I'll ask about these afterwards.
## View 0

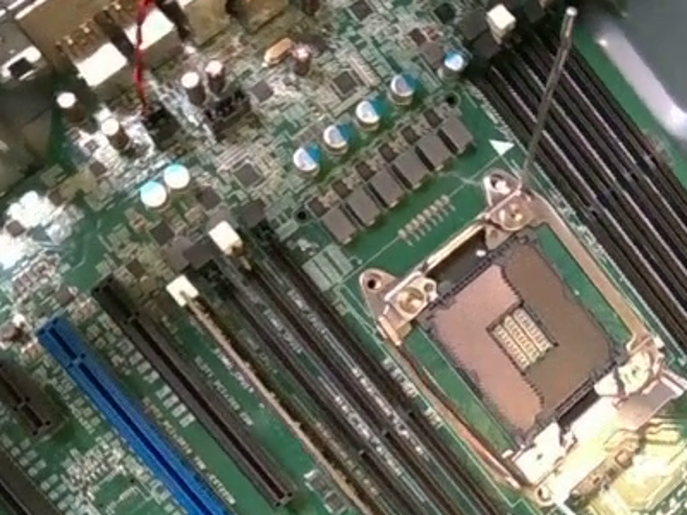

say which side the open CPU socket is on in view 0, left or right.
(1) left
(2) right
(2)
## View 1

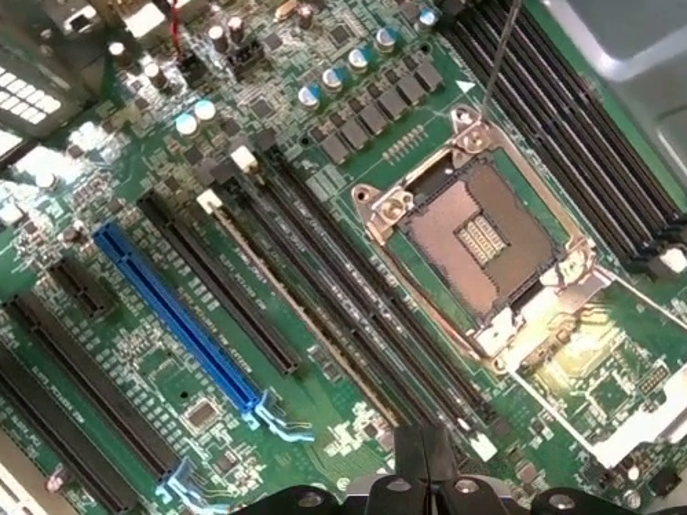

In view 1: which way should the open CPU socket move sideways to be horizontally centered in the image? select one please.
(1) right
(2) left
(2)
